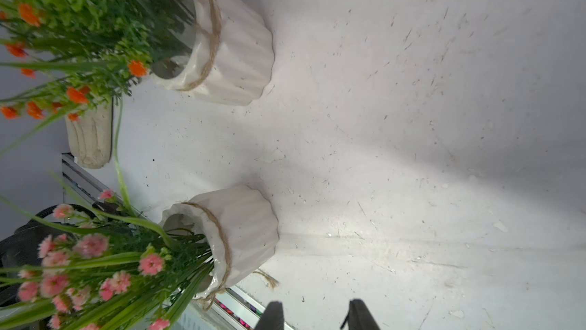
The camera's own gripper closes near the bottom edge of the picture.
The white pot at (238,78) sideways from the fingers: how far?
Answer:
Left 6.9 cm.
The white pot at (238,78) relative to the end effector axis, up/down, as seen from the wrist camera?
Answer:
Up 7.3 cm.
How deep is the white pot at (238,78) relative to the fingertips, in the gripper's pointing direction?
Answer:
~15.8 cm.
